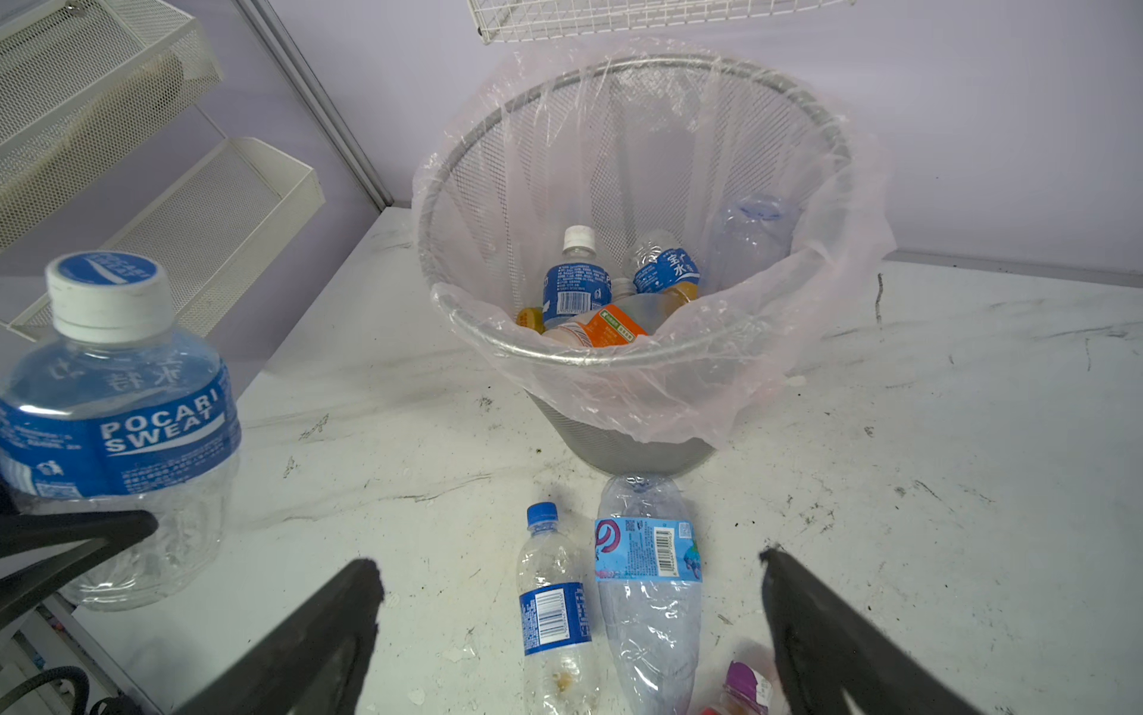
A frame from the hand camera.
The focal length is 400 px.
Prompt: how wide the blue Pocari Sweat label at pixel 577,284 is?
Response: 6.2 centimetres.

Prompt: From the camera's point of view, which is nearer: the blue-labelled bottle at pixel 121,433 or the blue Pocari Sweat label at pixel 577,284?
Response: The blue-labelled bottle.

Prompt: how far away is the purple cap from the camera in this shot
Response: 30.5 centimetres.

